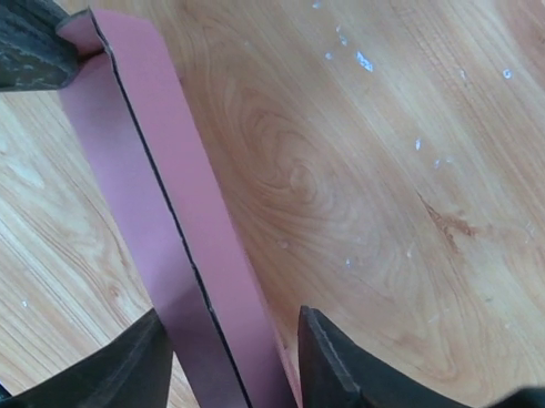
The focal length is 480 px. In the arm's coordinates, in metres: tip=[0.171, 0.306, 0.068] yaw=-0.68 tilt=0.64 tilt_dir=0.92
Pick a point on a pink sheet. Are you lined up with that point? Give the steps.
Pink sheet: at (125, 105)
Going straight down, the gripper lands at: (214, 320)
Offset right in the image ≈ -0.017 m
Offset up in the image ≈ 0.062 m
Image right, in the arm's axes = (cos(yaw), sin(yaw)) = (cos(-0.68), sin(-0.68)) = (0.778, -0.629)
Image up, in the arm's axes = (-sin(yaw), cos(yaw)) = (0.629, 0.778)
Move = offset right · image right + offset up · image up = -0.017 · (0.778, -0.629) + 0.062 · (0.629, 0.778) = (0.026, 0.059) m
Target = tip + move = (0.171, 0.306) + (0.026, 0.059) = (0.197, 0.365) m
Length of the move = √(0.026² + 0.059²) = 0.064 m
Lined up (within 0.02 m)? 0.064 ≥ 0.02, so no
